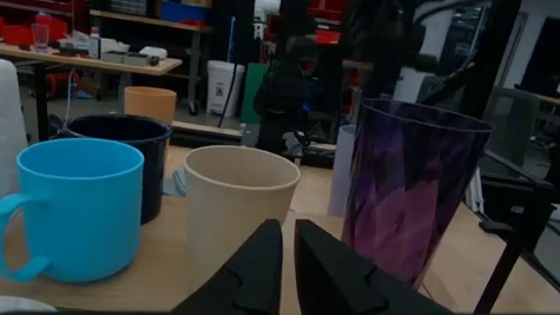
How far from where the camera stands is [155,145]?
1.153 feet

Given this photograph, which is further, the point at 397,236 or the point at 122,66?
the point at 122,66

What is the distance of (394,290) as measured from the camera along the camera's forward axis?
6.5cm

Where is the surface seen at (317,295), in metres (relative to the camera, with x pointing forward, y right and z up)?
(0.081, 0.008, -0.030)

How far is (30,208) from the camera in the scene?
24.4cm

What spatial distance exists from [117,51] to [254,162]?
257.6 centimetres

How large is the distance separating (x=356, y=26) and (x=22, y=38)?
2.79 metres

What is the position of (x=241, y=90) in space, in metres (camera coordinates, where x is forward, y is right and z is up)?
(5.182, -0.531, 0.903)

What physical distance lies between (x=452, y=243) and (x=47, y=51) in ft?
8.70

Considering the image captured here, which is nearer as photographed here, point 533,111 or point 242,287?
point 242,287

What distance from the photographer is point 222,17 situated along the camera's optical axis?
5.18m

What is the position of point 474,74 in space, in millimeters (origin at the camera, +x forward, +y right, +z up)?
(715, 352, 149)

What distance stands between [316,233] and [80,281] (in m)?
0.25

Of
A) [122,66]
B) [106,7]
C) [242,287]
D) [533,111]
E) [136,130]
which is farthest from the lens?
[106,7]

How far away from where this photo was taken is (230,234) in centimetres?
24.5

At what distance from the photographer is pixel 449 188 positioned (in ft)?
0.86

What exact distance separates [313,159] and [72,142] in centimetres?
54.8

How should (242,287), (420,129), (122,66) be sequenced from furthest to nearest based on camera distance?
(122,66)
(420,129)
(242,287)

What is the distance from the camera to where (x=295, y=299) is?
0.32 metres

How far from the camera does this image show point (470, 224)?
632 mm

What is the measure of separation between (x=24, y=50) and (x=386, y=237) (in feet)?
8.77

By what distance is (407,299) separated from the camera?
6.2cm

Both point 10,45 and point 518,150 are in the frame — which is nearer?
point 518,150
